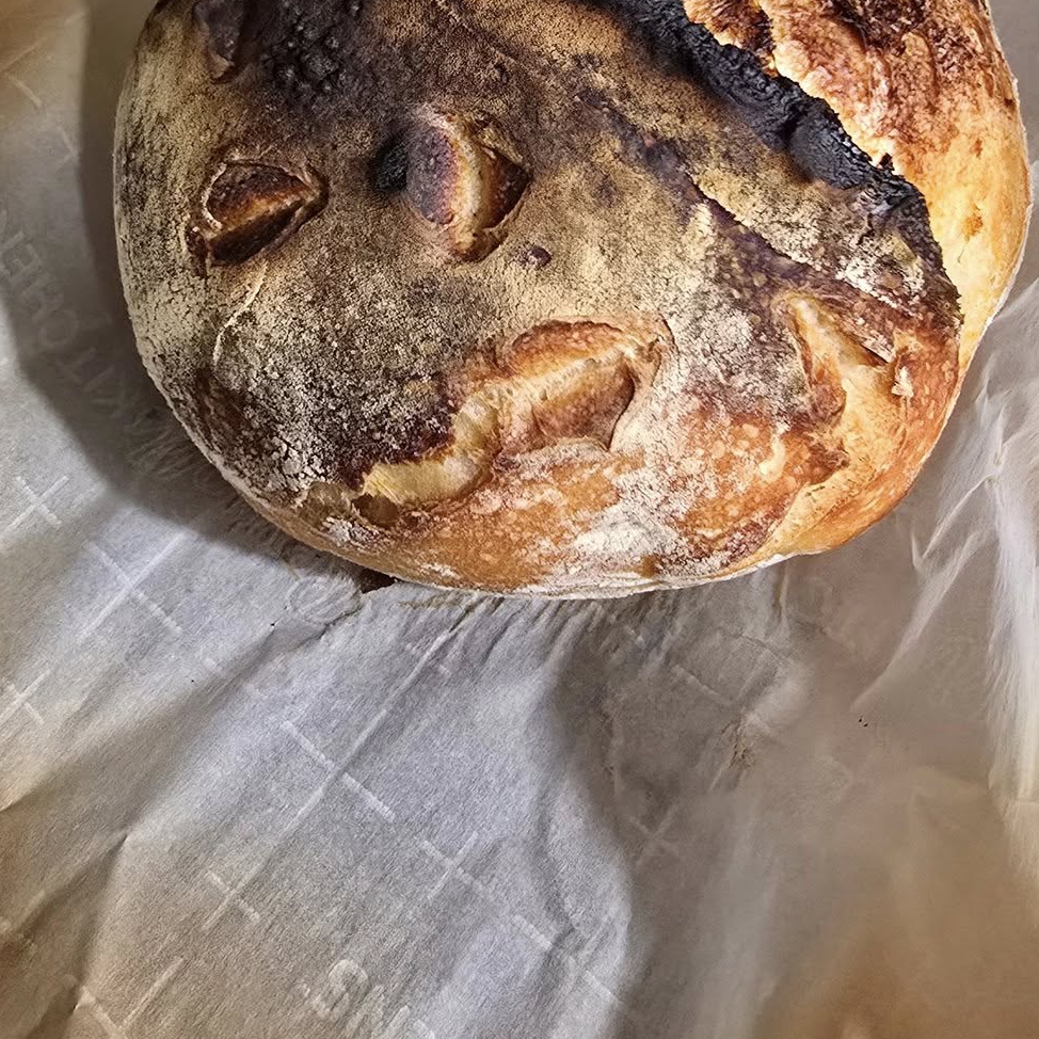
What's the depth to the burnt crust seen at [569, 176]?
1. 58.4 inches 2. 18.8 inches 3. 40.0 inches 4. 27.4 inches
2. 18.8 inches
